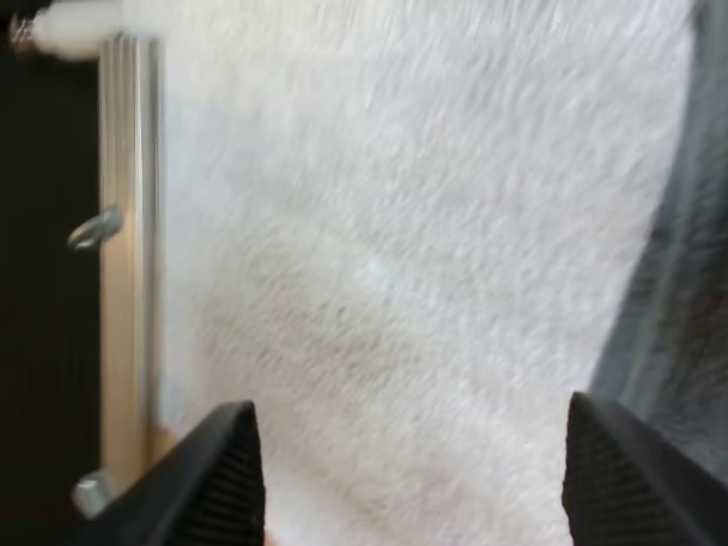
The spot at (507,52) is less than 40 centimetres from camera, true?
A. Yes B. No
A. Yes
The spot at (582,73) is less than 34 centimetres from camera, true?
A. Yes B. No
A. Yes
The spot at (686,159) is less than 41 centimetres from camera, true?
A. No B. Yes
B. Yes
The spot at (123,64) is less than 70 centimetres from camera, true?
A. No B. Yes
B. Yes
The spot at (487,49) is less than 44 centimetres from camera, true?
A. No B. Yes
B. Yes
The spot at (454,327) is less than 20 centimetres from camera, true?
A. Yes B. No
B. No
